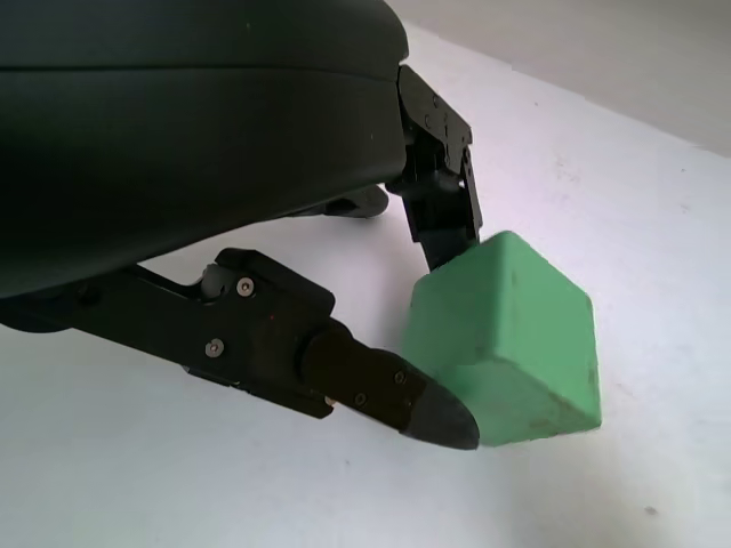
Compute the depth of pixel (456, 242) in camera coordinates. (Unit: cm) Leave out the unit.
14.5
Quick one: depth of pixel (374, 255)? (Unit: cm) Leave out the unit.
20.2
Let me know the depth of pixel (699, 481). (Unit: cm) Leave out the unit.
16.7
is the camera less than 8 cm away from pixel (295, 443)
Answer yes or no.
No.
